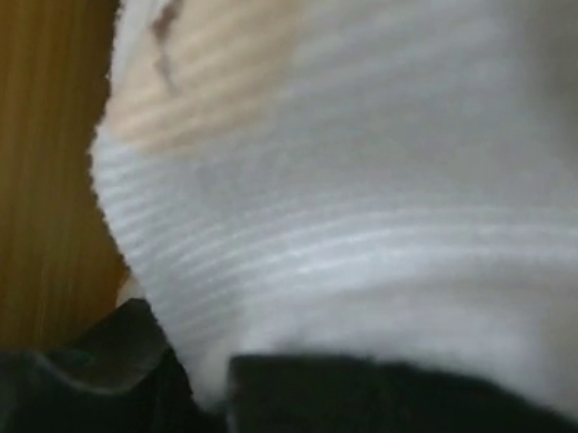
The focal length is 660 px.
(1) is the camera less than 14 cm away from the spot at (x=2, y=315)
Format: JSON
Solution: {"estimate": true}
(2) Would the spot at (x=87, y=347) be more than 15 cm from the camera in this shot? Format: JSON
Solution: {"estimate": false}
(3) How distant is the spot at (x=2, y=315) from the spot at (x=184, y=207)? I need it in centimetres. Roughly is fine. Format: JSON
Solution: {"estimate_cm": 4}
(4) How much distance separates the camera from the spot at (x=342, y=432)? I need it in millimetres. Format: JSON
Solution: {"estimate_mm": 32}
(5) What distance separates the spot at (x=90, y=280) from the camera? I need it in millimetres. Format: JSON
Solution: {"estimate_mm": 103}
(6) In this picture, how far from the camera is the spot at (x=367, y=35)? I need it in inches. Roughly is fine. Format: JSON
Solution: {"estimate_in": 2}
